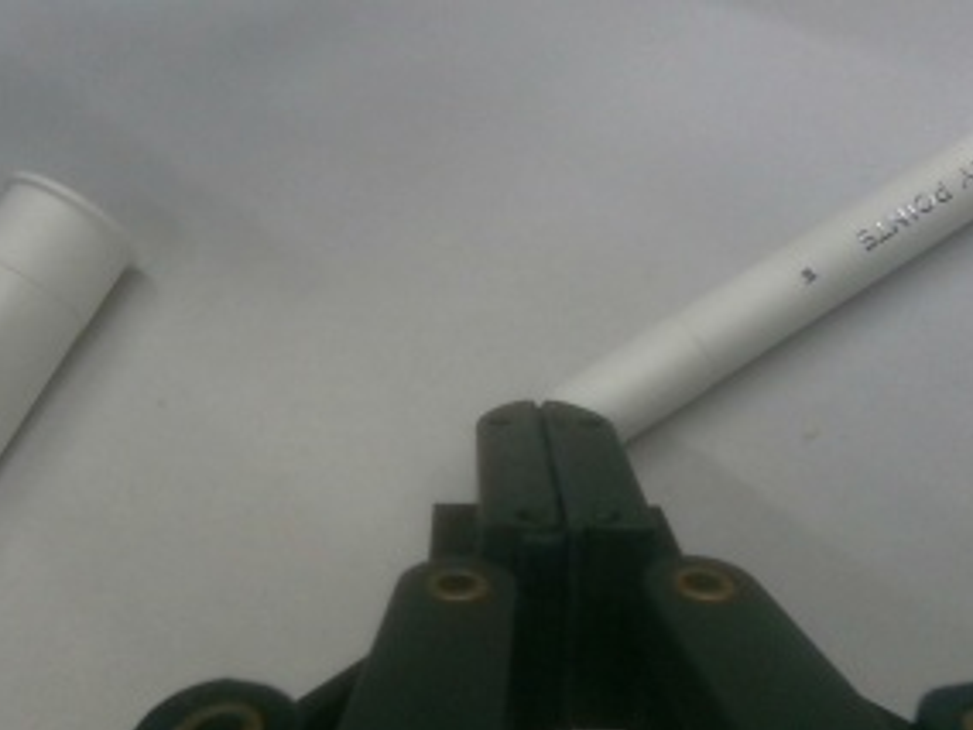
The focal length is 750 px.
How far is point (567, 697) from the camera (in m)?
0.076
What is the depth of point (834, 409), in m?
0.114
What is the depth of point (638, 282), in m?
0.132
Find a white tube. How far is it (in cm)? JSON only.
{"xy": [806, 279], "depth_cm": 11.8}
